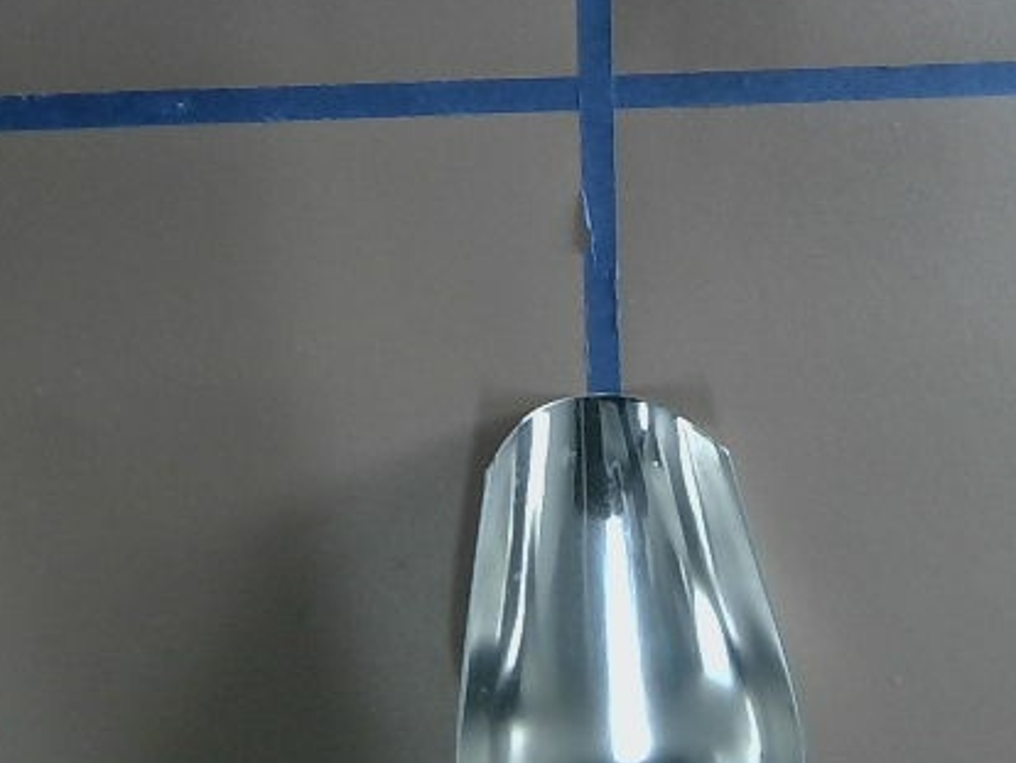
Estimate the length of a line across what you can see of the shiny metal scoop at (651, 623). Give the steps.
True size ~ 8.9 cm
Edge pixels: (467, 623), (774, 623)
Apparent size = 774 - 467 = 307 px
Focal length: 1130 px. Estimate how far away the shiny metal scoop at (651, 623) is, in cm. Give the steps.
Distance from the camera = focal length * true size / apparent size = 1130 * 8.9 / 307 = 32.8 cm
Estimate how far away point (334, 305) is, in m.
0.332
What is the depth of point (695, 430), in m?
0.334
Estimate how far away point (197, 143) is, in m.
0.325
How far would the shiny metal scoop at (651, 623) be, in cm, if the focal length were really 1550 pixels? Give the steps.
Distance from the camera = focal length * true size / apparent size = 1550 * 8.9 / 307 = 44.9 cm
